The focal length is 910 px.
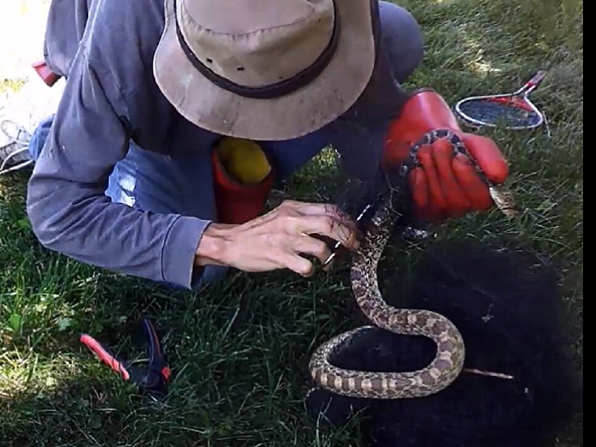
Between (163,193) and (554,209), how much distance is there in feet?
2.07

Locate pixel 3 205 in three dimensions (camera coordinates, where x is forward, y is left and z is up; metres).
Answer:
(1.85, 0.61, 0.04)

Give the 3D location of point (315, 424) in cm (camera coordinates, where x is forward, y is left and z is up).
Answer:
(150, -3, -33)

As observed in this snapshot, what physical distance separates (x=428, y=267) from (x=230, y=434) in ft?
1.40

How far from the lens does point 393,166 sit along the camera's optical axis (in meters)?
1.37

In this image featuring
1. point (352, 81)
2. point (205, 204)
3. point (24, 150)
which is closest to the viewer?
point (352, 81)

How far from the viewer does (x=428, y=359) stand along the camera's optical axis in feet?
4.71

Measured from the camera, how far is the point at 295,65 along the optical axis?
3.78 ft

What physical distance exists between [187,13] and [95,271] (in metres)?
0.69

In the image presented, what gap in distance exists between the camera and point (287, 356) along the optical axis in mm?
1569

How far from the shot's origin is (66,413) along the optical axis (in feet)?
5.10

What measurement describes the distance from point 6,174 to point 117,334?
0.49 m

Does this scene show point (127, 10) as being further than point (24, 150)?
No

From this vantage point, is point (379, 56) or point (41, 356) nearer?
point (379, 56)

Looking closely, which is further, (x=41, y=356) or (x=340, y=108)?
(x=41, y=356)

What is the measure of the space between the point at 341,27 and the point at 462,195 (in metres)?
0.32

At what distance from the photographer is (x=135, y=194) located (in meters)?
1.51

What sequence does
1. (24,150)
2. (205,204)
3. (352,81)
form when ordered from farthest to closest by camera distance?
(24,150)
(205,204)
(352,81)

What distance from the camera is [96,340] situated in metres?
1.67

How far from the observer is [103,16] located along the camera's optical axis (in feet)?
4.18

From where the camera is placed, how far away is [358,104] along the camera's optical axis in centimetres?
128

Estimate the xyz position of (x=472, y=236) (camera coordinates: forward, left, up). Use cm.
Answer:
(142, -27, -2)

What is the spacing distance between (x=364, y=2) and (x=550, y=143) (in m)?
0.36
